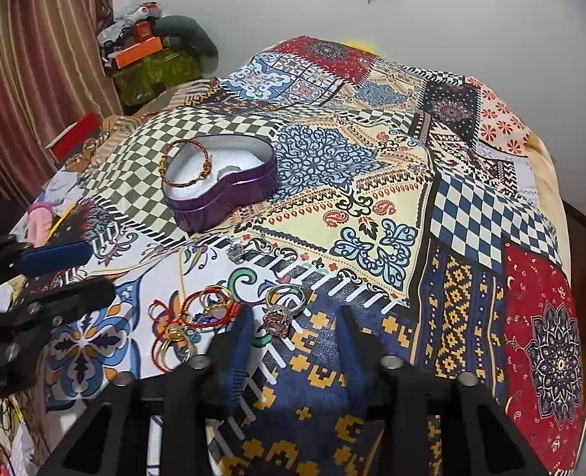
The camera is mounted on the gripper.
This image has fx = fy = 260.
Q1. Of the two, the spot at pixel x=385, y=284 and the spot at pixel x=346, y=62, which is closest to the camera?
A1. the spot at pixel x=385, y=284

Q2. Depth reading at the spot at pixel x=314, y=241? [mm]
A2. 156 millimetres

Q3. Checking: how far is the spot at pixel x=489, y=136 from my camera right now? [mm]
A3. 393 millimetres

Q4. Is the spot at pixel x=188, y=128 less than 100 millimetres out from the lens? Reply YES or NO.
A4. NO

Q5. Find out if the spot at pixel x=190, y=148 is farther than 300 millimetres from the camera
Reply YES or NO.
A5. NO

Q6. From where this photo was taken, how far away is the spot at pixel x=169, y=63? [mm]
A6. 1168 millimetres

